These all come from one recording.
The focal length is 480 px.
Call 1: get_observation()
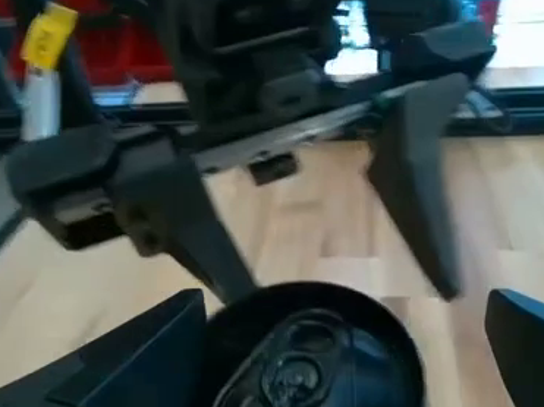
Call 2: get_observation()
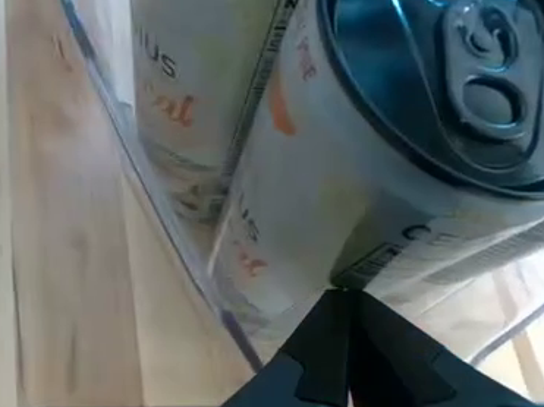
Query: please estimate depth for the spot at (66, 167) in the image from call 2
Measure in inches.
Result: ~8.5 inches.
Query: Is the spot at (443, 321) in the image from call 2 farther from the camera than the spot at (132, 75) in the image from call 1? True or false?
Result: False.
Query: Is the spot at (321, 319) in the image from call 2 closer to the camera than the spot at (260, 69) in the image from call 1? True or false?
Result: True.
